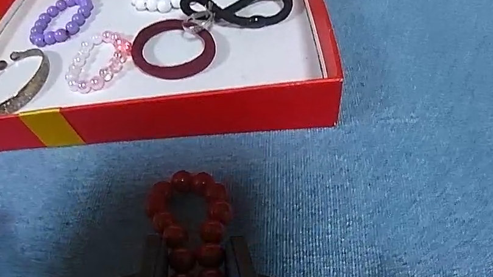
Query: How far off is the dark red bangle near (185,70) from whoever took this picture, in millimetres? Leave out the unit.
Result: 197
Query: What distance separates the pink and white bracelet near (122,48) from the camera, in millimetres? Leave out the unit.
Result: 221
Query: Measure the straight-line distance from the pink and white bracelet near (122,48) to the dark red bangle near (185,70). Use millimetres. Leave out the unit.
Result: 49
